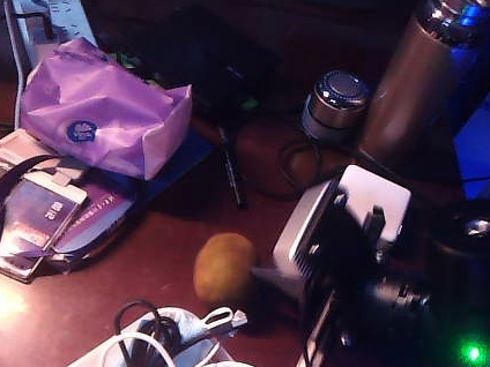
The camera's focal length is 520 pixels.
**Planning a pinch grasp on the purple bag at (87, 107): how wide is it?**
9.5cm

